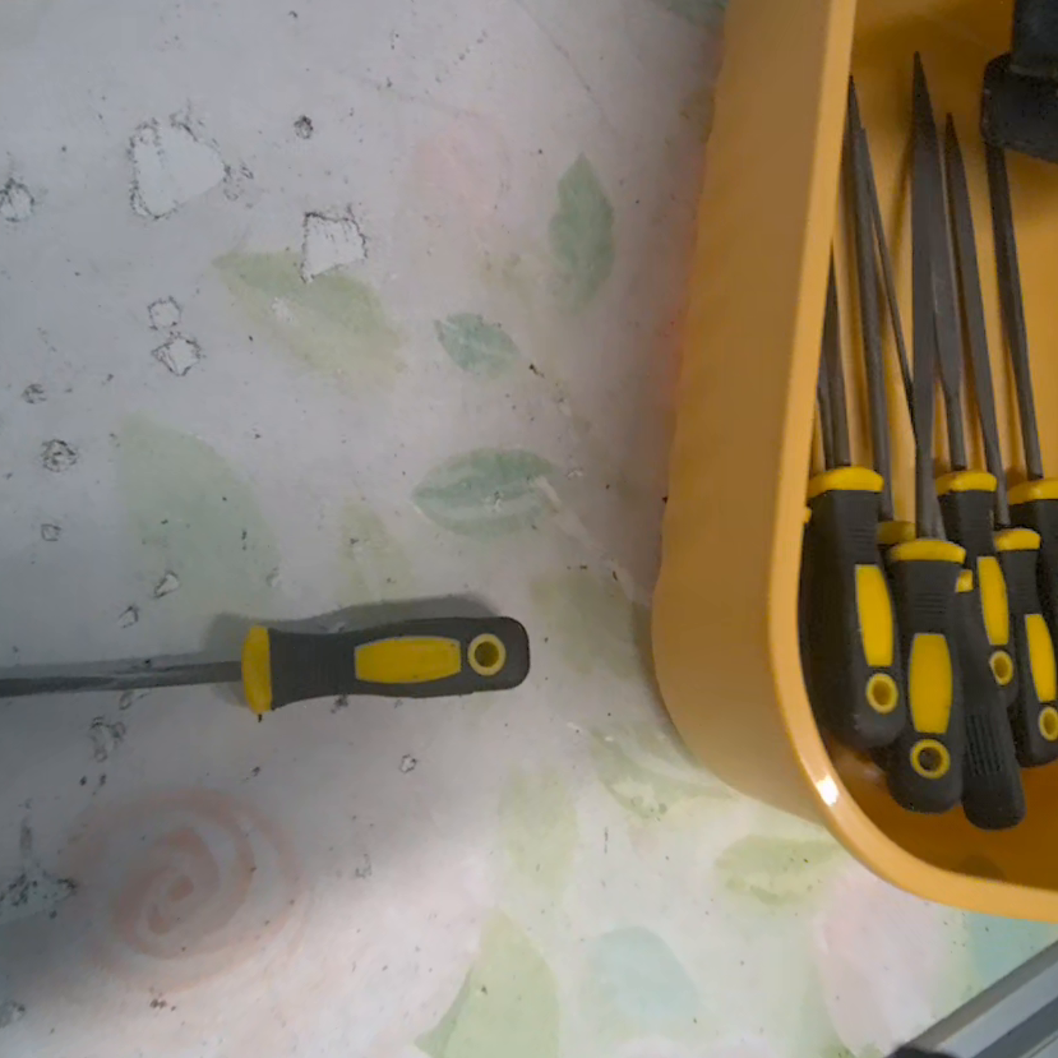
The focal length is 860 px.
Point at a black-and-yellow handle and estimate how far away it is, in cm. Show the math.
Position in the image: (435, 655)
Endpoints: (243, 670), (528, 656)
Size in the image = sqrt((528 - 243)**2 + (670 - 656)**2) = 285 px
True size ~ 5.9 cm
Distance = focal length * true size / size in the image = 860 * 5.9 / 285 = 17.8 cm
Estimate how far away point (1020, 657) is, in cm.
22.3
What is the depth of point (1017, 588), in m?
0.227
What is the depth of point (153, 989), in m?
0.170
